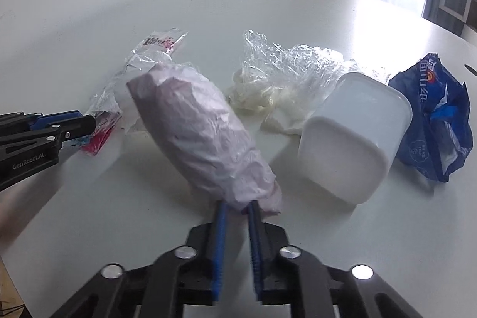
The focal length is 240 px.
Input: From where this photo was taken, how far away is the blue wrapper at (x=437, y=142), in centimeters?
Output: 13.3 cm
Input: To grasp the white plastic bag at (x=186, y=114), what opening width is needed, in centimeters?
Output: 4.3 cm
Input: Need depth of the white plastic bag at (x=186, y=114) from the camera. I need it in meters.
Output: 0.113 m
